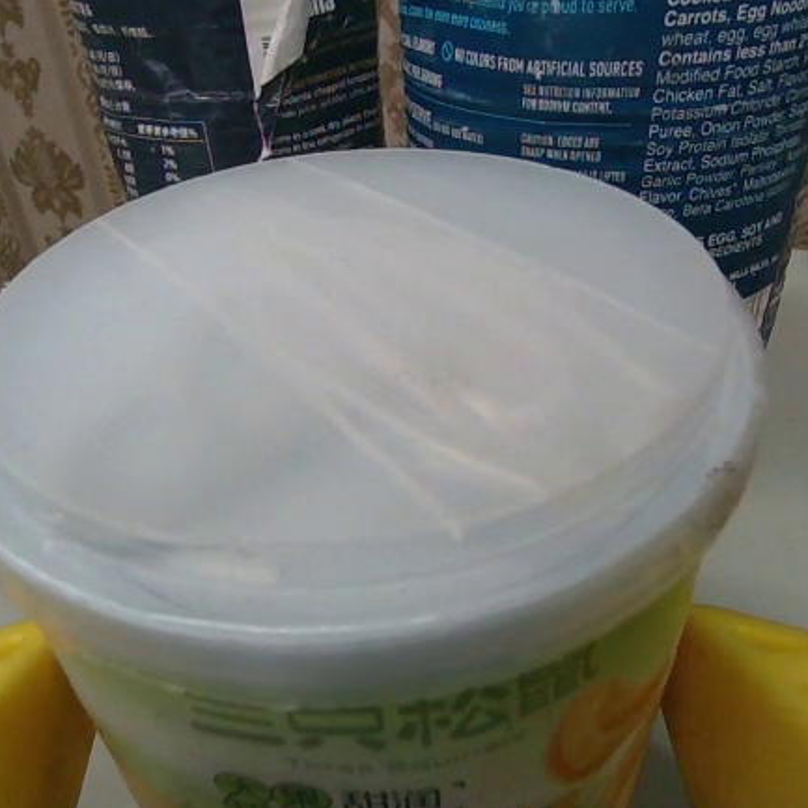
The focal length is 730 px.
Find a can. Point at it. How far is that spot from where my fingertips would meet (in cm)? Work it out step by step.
Where the fingertips would meet: at (380, 648), depth ≈ 9.3 cm
Can: at (230, 36), depth ≈ 15.0 cm
Forward = object depth − fingertip depth = 15.0 − 9.3 = 5.7 cm
Right of the fingertips ≈ -3.0 cm
Down from the fingertips ≈ -10.5 cm
Distance = √(forward² + right² + down²) = √(5.7² + (-3.0)² + (-10.5)²) = 12.3 cm
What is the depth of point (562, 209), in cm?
8.1
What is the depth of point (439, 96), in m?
0.133
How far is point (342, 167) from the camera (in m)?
0.093
